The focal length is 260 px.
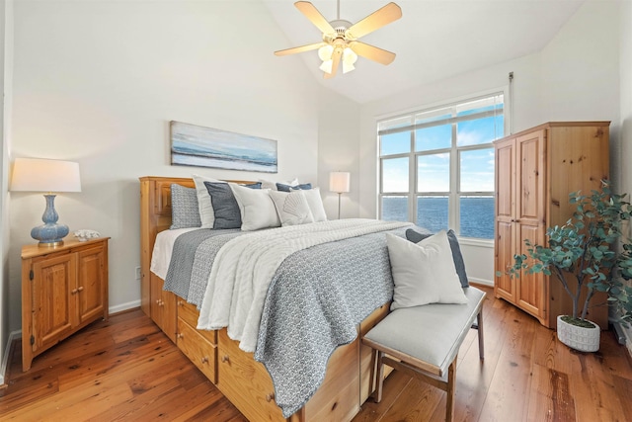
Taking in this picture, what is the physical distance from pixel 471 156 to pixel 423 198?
859 millimetres

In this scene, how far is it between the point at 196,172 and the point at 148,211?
0.74 meters

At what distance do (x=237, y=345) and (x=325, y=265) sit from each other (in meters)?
0.62

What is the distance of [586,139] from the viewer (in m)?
2.20

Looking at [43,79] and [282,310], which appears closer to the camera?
[282,310]

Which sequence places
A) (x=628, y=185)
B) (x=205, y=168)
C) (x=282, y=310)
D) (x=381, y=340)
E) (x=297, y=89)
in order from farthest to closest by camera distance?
(x=297, y=89), (x=205, y=168), (x=628, y=185), (x=381, y=340), (x=282, y=310)

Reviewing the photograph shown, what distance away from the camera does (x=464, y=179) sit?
3.66 metres

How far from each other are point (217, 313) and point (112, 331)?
5.00 ft

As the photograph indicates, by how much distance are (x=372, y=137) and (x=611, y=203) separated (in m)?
3.18

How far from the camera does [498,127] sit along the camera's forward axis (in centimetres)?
334

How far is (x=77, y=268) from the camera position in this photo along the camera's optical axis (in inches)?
78.4

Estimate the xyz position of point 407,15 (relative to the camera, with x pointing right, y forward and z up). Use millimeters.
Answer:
(1040, 3010, 2226)

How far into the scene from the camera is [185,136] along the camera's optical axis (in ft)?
9.32

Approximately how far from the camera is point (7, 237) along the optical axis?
1835 millimetres

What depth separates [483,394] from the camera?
1.50 meters

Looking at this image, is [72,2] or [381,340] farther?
[72,2]

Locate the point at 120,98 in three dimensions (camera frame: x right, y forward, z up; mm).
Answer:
(-1818, 2465, 1049)

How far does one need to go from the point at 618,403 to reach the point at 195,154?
3.72m

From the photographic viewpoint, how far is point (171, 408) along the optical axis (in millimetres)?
1389

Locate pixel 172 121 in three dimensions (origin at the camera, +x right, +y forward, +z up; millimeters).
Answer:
(-1503, 2766, 940)

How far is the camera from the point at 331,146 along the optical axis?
4527mm

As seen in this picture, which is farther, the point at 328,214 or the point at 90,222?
the point at 328,214

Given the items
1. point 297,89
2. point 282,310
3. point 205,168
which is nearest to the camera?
point 282,310
